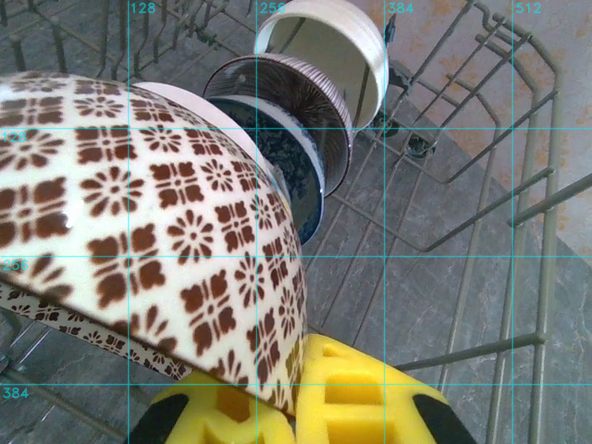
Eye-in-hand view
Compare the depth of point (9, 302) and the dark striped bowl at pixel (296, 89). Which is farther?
dark striped bowl at pixel (296, 89)
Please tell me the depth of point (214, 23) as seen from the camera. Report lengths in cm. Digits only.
42.6
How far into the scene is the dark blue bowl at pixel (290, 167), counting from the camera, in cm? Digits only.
19.6
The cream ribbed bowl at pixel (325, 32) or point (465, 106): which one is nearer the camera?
cream ribbed bowl at pixel (325, 32)
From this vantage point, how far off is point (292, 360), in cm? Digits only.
6.7
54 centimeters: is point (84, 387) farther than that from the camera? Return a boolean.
False
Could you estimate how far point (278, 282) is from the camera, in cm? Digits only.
6.8
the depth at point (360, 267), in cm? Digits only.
32.4
